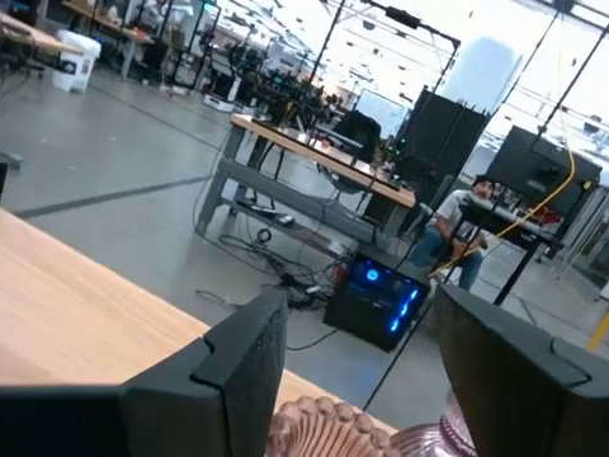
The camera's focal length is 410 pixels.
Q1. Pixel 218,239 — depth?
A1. About 2.80 metres

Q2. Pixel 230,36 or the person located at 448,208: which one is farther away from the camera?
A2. Pixel 230,36

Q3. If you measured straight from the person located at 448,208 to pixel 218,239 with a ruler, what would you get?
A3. About 1.86 metres

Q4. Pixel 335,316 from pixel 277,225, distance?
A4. About 0.75 metres

